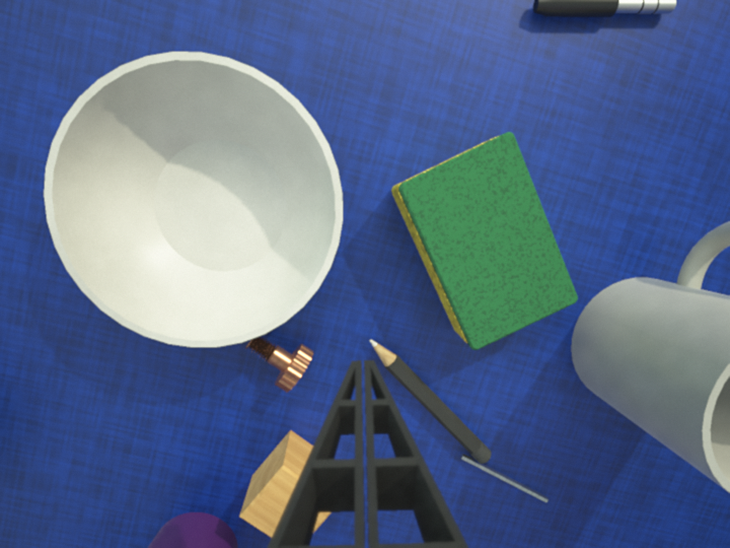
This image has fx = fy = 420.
If I drew a straight line from the cube at column 276, row 484 to the plug at column 600, row 7, how long would it be?
A. 27.2 centimetres
B. 49.0 centimetres
Answer: A
Distance of the mug at column 665, row 357 from the lens?
A. 1.9 centimetres
B. 17.1 centimetres
C. 3.9 centimetres
D. 8.2 centimetres
Answer: B
I'm wondering how far the mug at column 665, row 357 is from the bolt at column 283, row 361.
A. 16.6 centimetres
B. 8.3 centimetres
Answer: A
